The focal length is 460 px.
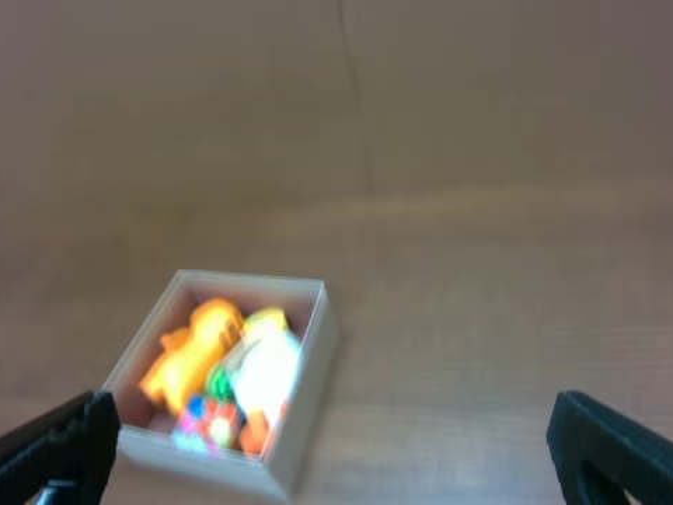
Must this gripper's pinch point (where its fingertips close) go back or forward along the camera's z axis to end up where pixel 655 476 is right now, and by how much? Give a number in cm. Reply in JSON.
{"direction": "back", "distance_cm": 3.0}

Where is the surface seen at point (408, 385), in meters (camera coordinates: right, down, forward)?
(0.077, 0.141, 0.487)

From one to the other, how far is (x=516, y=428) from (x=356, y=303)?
0.758 feet

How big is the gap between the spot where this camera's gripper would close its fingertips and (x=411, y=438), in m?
0.388

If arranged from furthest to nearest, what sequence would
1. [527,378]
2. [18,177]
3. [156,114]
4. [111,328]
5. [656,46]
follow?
[18,177] → [156,114] → [111,328] → [656,46] → [527,378]

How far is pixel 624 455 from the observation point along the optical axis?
0.072 metres

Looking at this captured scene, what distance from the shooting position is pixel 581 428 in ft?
0.275

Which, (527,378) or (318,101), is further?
(318,101)

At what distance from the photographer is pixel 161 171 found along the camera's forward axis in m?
0.765

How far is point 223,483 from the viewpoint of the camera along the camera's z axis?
0.450 meters

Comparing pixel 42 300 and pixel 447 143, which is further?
pixel 42 300

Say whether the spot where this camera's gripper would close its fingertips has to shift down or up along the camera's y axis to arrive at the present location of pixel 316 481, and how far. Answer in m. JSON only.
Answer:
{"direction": "down", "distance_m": 0.185}

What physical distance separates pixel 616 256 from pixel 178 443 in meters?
0.528

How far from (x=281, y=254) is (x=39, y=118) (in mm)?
453

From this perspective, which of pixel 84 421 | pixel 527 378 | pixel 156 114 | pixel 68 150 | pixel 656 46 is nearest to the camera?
pixel 84 421

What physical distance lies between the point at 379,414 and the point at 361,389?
3.5cm

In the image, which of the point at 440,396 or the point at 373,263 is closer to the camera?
the point at 440,396

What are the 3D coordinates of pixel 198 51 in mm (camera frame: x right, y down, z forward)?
(-187, -272, 606)

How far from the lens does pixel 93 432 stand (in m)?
0.086

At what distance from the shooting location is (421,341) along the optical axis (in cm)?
52.3

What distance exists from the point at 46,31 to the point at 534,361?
748 mm

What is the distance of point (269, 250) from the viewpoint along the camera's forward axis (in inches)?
27.20

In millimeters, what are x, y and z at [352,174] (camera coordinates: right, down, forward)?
(25, -124, 725)

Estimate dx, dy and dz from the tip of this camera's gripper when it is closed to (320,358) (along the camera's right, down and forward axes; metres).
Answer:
(-0.015, 0.078, 0.390)

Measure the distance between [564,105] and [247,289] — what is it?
18.74 inches

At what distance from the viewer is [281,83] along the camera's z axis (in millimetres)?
628

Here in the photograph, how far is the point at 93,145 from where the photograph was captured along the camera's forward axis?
74.0 cm
